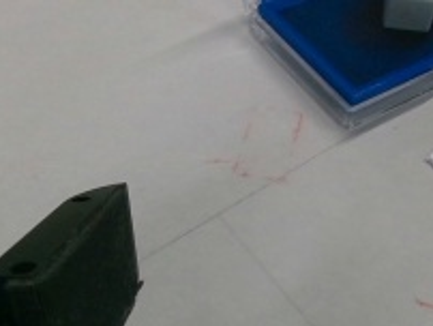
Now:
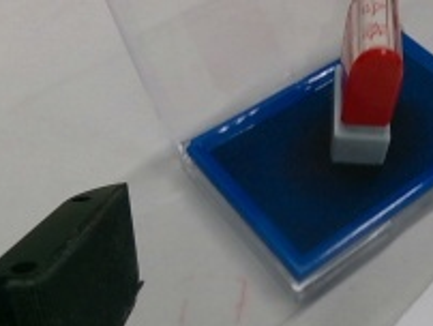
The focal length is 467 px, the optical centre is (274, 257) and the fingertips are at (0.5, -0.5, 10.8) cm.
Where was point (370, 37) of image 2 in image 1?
out of view
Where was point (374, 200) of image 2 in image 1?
[419, 57]
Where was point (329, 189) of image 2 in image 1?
[380, 46]
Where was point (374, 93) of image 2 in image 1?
out of view
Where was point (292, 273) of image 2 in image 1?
[346, 99]
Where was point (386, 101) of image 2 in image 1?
out of view
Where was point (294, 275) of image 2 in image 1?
[348, 101]
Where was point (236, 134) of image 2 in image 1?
[303, 0]
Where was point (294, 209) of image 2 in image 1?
[350, 56]
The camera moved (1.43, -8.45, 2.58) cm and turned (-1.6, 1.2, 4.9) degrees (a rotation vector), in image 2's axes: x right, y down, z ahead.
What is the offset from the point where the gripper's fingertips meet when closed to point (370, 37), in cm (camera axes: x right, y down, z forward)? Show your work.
Match in image 1: out of view, so can't triangulate
Depth ≈ 16.2 cm
Right of the camera = (x − centre x) × depth ÷ focal length = (370 − 274) × 16.2 ÷ 467 = 3.3 cm
Down from the camera = (y − centre y) × depth ÷ focal length = (37 − 257) × 16.2 ÷ 467 = -7.6 cm
Offset = (right, down, depth) − fingertips = (3.3, -7.6, 16.2) − (0.5, -0.5, 10.8) = (2.8, -7.1, 5.4) cm
Between the fingers? no
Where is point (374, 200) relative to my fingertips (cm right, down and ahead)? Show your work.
Match in image 1: (419, 57)
Lens distortion: small
With the camera's turn undone = (419, 57) rotated by (1.6, -1.2, -4.9) degrees = (392, 31)
Shift in y = 31 − 200 = -169 px
Pixels from centre = 31 − 257 = -226 px
Depth = (focal length × move down − pixels from centre × move ahead) ÷ shift = (467 × (-8.45) − (-226) × 2.58) ÷ (-169) = (-3946.15 − (-583.08)) ÷ (-169) = -3363.07 ÷ (-169) = 19.9 cm
Right of the camera = (x − centre x) × depth ÷ focal length = (374 − 274) × 19.9 ÷ 467 = 4.3 cm
Down from the camera = (y − centre y) × depth ÷ focal length = (200 − 257) × 19.9 ÷ 467 = -2.4 cm
Offset = (right, down, depth) − fingertips = (4.3, -2.4, 19.9) − (0.5, -0.5, 10.8) = (3.8, -1.9, 9.1) cm
Between the fingers? no
